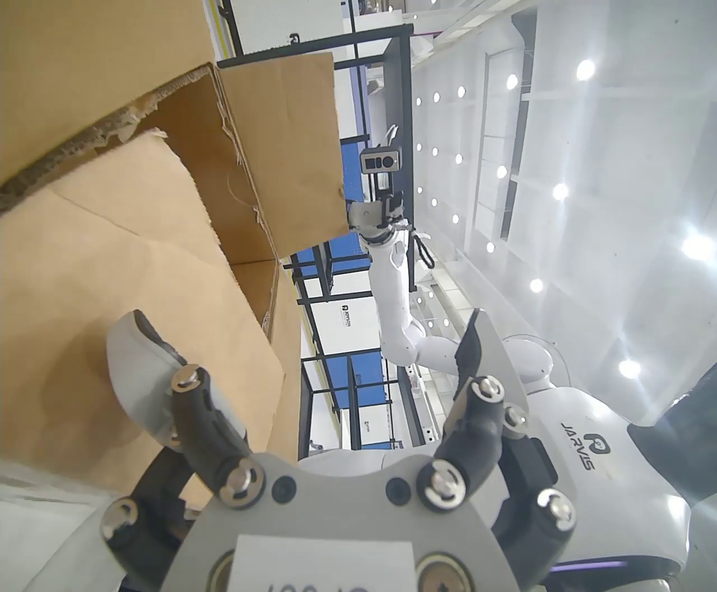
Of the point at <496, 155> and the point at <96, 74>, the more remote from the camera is the point at <496, 155>.
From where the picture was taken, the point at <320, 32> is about 2.18m away.
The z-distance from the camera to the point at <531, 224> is 4.35m.
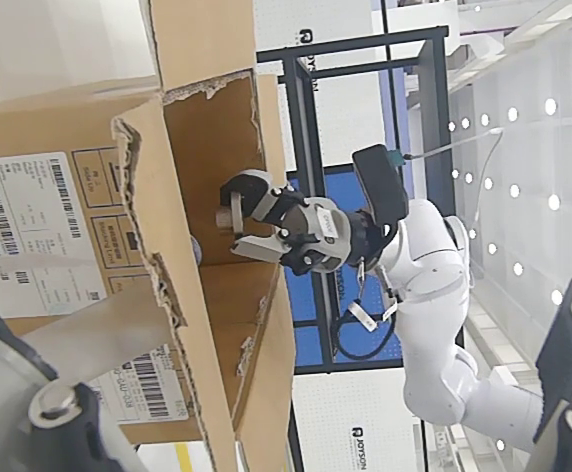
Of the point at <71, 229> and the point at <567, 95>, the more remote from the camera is the point at <567, 95>.
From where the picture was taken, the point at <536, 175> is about 5.99m away.
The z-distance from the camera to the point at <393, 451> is 3.53m.
